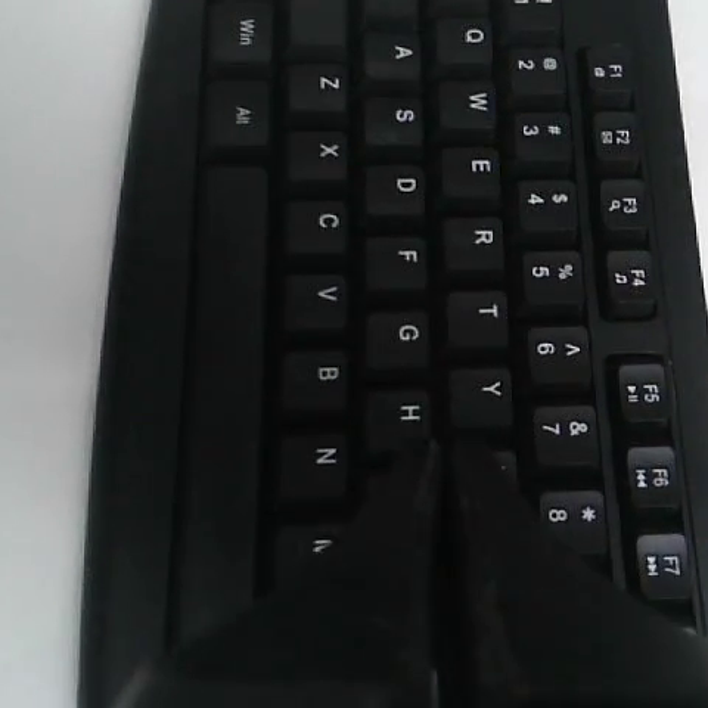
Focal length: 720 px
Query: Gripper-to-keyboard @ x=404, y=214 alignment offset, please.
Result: 0.8 cm to the left and 3.7 cm up should do it.
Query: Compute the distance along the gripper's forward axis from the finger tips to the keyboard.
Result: Approximately 7.5 cm.
